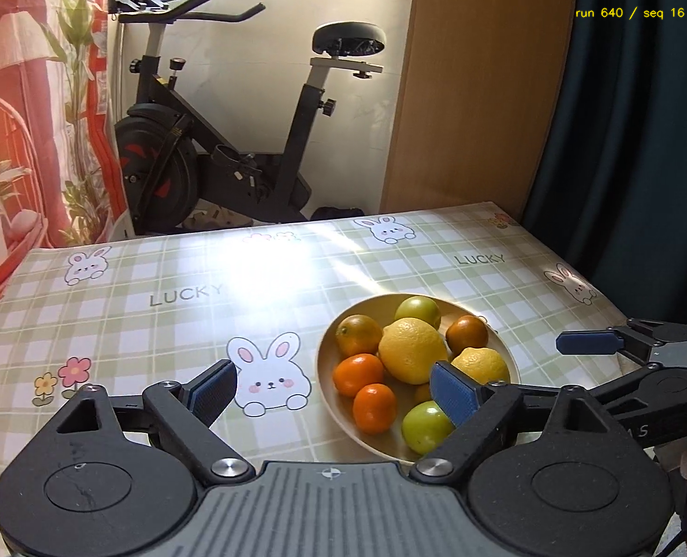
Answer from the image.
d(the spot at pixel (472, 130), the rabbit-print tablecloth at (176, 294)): 22.7 inches
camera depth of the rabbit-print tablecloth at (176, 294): 14.5 inches
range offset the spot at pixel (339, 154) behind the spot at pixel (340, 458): 43.9 inches
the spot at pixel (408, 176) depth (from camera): 26.7 inches
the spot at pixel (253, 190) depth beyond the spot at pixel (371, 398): 33.5 inches
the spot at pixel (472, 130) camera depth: 23.4 inches
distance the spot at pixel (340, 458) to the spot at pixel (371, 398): 2.2 inches
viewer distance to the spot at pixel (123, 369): 11.0 inches
